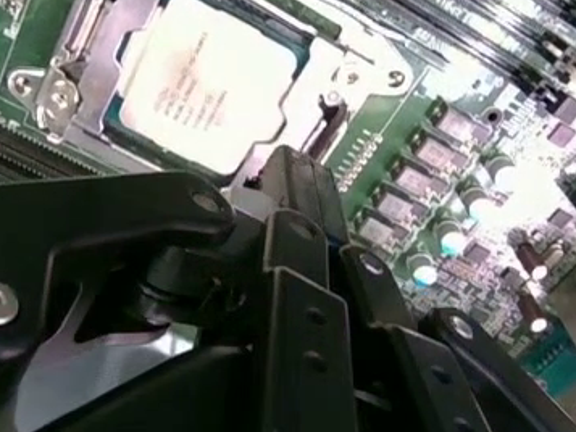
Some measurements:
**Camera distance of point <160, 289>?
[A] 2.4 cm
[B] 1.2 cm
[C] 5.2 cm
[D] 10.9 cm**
D

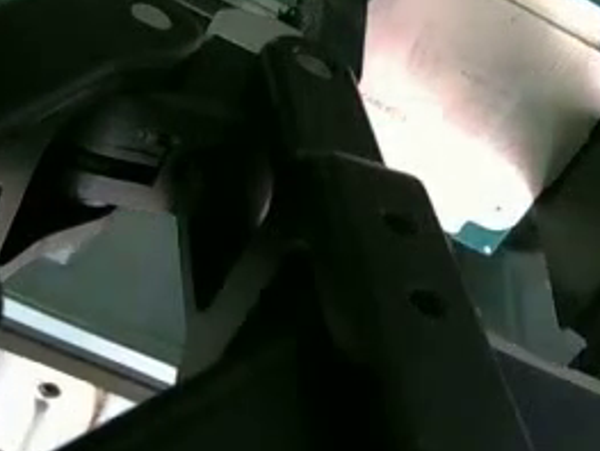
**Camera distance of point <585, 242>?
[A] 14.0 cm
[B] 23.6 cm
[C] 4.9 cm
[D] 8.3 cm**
A

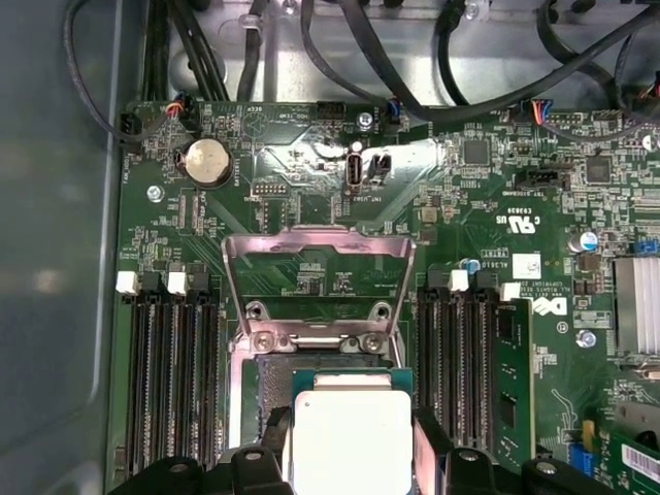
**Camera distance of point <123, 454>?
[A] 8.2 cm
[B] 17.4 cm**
B

